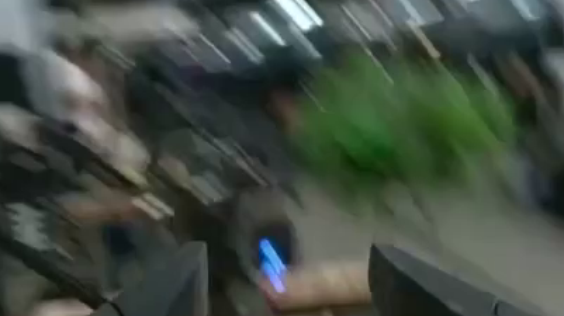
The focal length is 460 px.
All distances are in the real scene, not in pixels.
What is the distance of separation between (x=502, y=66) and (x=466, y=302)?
4.394 meters

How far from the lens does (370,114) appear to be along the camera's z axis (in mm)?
474

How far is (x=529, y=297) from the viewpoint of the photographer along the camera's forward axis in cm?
248.4

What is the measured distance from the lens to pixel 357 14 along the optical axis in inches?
149.24

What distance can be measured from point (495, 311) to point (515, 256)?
331.3 centimetres

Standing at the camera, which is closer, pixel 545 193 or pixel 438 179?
pixel 438 179

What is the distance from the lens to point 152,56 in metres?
3.305

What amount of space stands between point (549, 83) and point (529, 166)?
708 mm

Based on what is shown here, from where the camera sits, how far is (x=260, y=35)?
364.5 centimetres

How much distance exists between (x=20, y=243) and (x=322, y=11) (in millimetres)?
3367

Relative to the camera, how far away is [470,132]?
500 millimetres

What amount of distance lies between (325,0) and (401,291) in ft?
12.678

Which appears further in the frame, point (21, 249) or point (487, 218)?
point (487, 218)

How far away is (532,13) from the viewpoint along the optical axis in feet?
12.873

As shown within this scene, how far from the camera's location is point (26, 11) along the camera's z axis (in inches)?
101.57

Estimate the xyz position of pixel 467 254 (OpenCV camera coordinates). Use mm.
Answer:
(1218, 642, 3050)

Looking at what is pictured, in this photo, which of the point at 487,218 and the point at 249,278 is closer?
the point at 249,278

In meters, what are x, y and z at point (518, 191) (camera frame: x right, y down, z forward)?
(2.084, 0.305, 4.151)

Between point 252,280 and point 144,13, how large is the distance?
2.873m

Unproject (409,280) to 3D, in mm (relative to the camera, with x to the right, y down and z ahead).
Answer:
(24, 23, 85)

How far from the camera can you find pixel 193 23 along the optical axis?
3497mm

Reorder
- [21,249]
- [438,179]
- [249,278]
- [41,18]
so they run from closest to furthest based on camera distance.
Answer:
[438,179]
[21,249]
[249,278]
[41,18]

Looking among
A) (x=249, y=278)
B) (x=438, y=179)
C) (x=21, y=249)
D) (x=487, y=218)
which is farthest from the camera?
(x=487, y=218)
